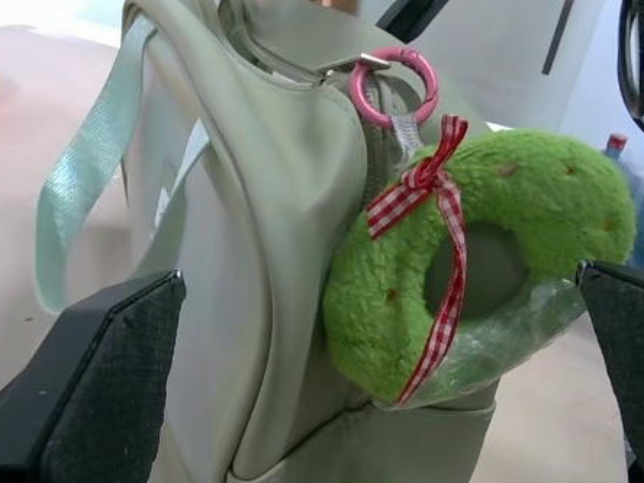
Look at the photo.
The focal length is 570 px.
Measuring horizontal pixel position from the image's left edge, is the green plush keychain nearer to that edge than the pink clasp? -> no
Which half of the photo would you search to find the green plush keychain, left or right? -> right
